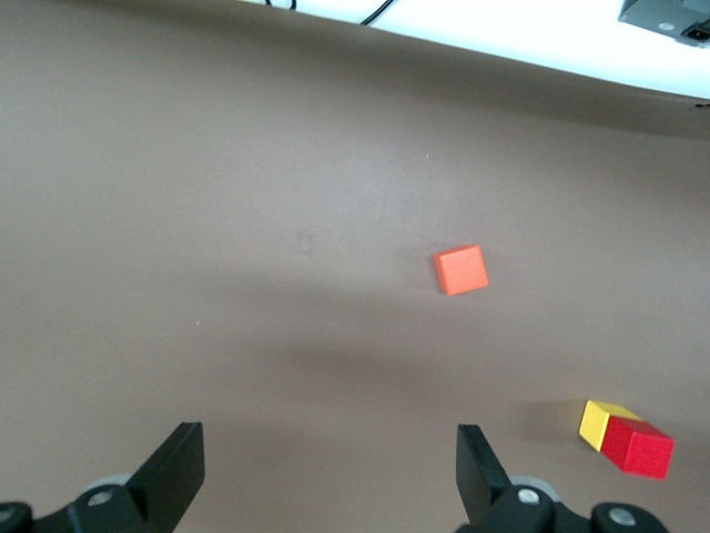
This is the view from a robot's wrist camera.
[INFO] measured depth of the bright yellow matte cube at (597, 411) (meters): 0.547
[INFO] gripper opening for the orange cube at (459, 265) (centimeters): 5.5
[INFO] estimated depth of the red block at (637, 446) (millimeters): 473
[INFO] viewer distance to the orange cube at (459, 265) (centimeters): 51.1
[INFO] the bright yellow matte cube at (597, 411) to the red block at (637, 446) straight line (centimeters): 7.5
